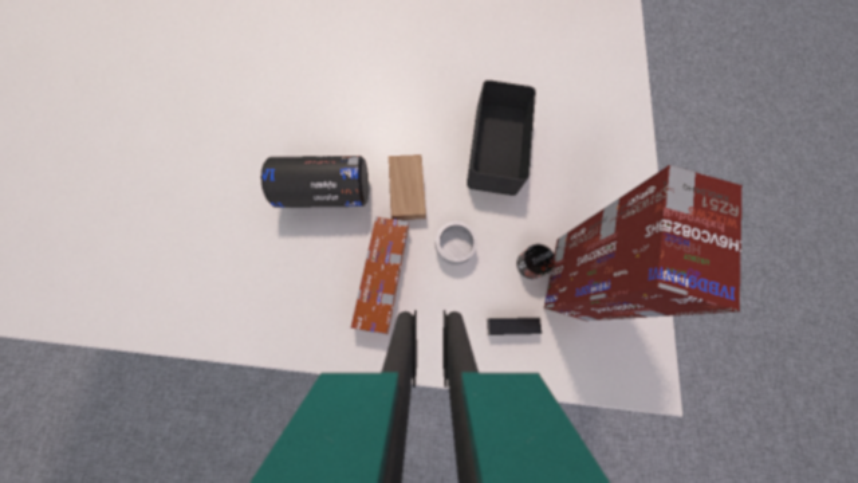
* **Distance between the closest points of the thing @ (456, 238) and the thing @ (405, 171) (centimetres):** 3
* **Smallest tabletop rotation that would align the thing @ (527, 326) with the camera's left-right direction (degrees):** 1
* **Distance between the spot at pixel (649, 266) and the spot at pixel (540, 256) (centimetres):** 20
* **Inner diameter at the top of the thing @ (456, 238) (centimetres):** 4
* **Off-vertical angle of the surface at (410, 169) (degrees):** 90
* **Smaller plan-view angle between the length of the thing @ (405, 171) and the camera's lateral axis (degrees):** 86
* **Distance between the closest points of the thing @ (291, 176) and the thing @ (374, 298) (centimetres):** 2
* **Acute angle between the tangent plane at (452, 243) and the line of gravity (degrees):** 90
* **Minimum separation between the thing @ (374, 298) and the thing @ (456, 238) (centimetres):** 4
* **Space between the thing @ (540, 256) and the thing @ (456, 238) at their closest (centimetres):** 6
